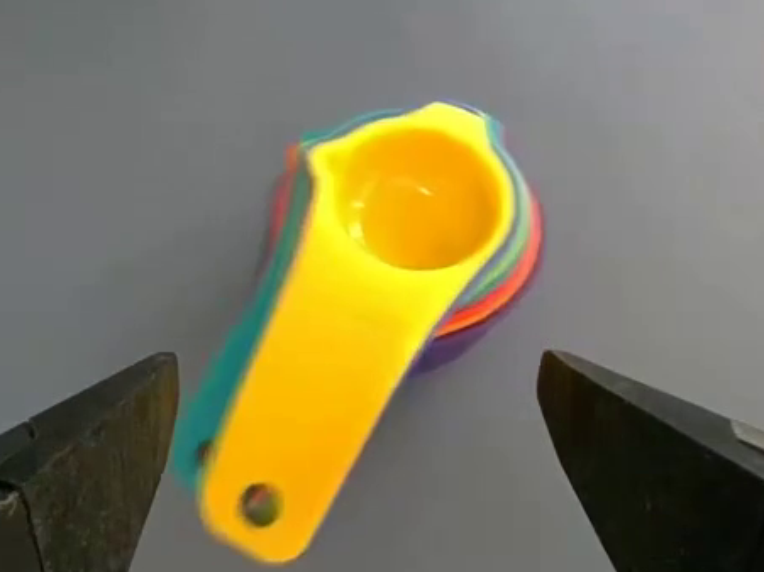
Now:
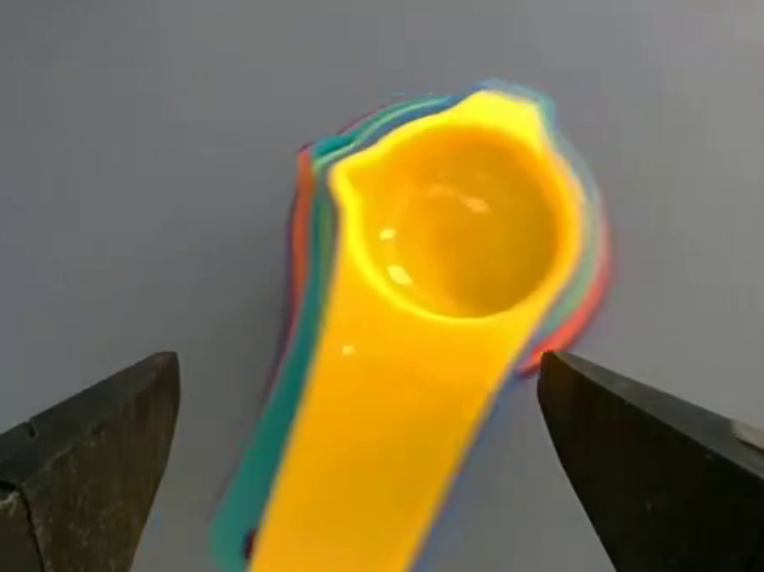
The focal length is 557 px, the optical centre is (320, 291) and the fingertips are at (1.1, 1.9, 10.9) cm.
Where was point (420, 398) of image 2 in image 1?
[371, 329]
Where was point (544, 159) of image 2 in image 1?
[483, 156]
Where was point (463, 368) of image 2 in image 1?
[407, 308]
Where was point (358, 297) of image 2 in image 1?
[325, 245]
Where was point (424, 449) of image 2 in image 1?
[370, 371]
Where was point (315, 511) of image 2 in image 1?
[271, 417]
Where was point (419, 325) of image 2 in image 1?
[373, 272]
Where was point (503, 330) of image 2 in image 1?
[443, 281]
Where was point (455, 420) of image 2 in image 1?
[400, 350]
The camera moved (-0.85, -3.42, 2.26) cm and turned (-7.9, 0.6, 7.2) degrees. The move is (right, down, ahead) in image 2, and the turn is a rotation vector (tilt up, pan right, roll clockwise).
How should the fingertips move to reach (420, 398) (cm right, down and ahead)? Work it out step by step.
Match in image 1: (371, 329)
Lens distortion: small
Corrected for the turn = (371, 329) rotated by (7.9, -0.6, -7.2) degrees = (365, 246)
Parallax in y = 246 - 398 = -152 px
Pixels from centre = 246 - 291 = -45 px
Depth = (focal length * move down - pixels from centre * move ahead) / parallax = (557 * (-3.42) - (-45) * 2.26) / (-152) = (-1904.94 - (-101.7)) / (-152) = -1803.24 / (-152) = 11.9 cm
Right of the camera = (x - centre x) * depth / focal length = (420 - 320) * 11.9 / 557 = 2.1 cm
Down from the camera = (y - centre y) * depth / focal length = (398 - 291) * 11.9 / 557 = 2.3 cm
Offset = (right, down, depth) - fingertips = (2.1, 2.3, 11.9) - (1.1, 1.9, 10.9) = (1.0, 0.4, 1.0) cm
Would closing now pinch that exact spot? maybe
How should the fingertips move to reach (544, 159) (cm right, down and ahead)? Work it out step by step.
Match in image 1: (483, 156)
Lens distortion: small
Corrected for the turn = (483, 156) rotated by (7.9, -0.6, -7.2) degrees = (460, 52)
Parallax in y = 52 - 159 = -107 px
Pixels from centre = 52 - 291 = -239 px
Depth = (focal length * move down - pixels from centre * move ahead) / parallax = (557 * (-3.42) - (-239) * 2.26) / (-107) = (-1904.94 - (-540.14)) / (-107) = -1364.8 / (-107) = 12.8 cm
Right of the camera = (x - centre x) * depth / focal length = (544 - 320) * 12.8 / 557 = 5.1 cm
Down from the camera = (y - centre y) * depth / focal length = (159 - 291) * 12.8 / 557 = -3.0 cm
Offset = (right, down, depth) - fingertips = (5.1, -3.0, 12.8) - (1.1, 1.9, 10.9) = (4.0, -4.9, 1.9) cm
Would closing now pinch that exact spot? no
